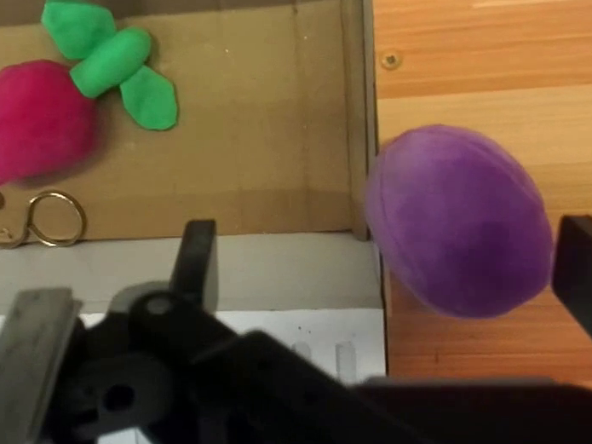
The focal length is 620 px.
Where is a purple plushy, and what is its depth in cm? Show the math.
Position in the image: (456, 221)
Opposite edges: (409, 129), (508, 311)
Apparent size = √((508 − 409)² + (311 − 129)²) = 207 px
Actual size ≈ 7.2 cm
Distance = focal length × actual size / apparent size = 620 × 7.2 / 207 = 21.6 cm
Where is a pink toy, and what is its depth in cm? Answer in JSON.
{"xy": [35, 123], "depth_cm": 32.5}
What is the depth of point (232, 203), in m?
0.370
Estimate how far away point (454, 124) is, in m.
0.250
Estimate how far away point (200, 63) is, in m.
0.341
